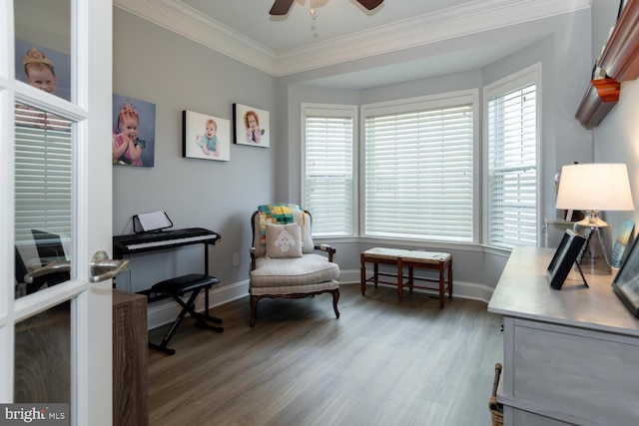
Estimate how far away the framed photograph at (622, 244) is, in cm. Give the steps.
Opposite edges: (631, 220), (613, 266)
Real span: about 24.1 cm
Span in pixels = sqrt((631 - 613)^2 + (266 - 220)^2) = 49 px
Focal length: about 340 px
Depth = focal length * real span / span in pixels = 340 * 24.1 / 49 = 167.2 cm
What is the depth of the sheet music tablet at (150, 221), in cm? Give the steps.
Opposite edges: (132, 228), (172, 223)
Real span: about 34.2 cm
Span in pixels = sqrt((172 - 132)^2 + (228 - 223)^2) = 40 px
Depth = focal length * real span / span in pixels = 340 * 34.2 / 40 = 290.7 cm
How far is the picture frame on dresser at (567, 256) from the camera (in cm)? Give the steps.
Opposite edges: (568, 229), (557, 290)
Real span: about 24.3 cm
Span in pixels = sqrt((568 - 557)^2 + (290 - 229)^2) = 62 px
Depth = focal length * real span / span in pixels = 340 * 24.3 / 62 = 133.3 cm
